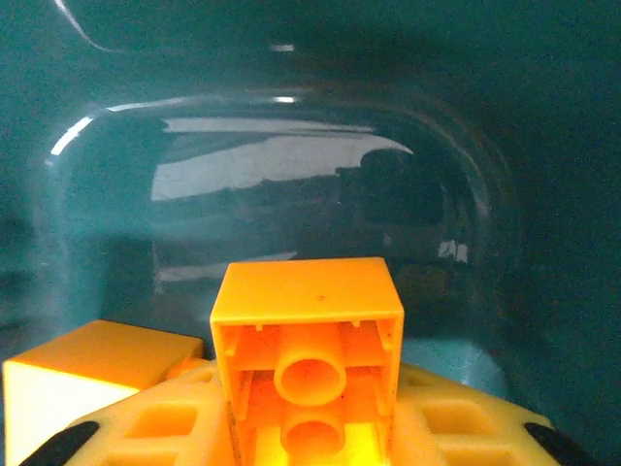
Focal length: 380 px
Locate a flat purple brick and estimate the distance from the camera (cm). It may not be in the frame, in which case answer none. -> none
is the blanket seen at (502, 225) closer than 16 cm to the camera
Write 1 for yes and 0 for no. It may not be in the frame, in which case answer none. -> none
